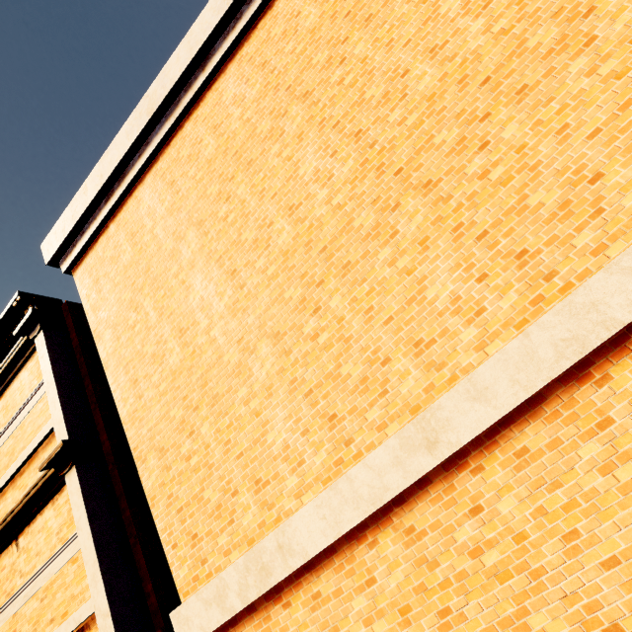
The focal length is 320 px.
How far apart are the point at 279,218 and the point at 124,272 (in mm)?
3171

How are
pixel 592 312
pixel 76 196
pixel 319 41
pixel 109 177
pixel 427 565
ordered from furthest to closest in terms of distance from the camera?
pixel 76 196, pixel 109 177, pixel 319 41, pixel 427 565, pixel 592 312

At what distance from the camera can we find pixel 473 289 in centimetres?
286

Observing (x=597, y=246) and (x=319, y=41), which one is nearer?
(x=597, y=246)

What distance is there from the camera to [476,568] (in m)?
2.48

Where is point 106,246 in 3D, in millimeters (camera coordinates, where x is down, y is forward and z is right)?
(-1290, 5855, -3888)

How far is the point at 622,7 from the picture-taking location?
8.96ft

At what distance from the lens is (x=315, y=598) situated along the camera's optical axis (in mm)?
2992

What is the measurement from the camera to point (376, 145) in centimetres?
360

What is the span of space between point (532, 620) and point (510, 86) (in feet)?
14.7

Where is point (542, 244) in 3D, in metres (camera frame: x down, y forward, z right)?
(-0.61, 2.68, 1.92)

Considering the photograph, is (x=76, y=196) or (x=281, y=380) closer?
(x=281, y=380)

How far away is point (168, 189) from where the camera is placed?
17.4 feet

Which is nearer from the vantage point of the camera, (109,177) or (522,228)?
(522,228)

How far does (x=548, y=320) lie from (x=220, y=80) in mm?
5825

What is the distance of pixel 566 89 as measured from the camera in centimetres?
281

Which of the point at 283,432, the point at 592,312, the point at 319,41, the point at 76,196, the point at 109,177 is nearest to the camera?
the point at 592,312

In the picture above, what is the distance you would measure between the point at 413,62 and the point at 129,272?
200 inches

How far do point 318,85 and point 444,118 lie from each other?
187 cm

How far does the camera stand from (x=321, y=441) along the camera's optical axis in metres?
3.25

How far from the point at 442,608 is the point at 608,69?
4.69 metres

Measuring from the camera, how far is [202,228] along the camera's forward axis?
4.71 metres

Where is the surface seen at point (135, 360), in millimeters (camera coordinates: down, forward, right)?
(690, 4852, -2767)
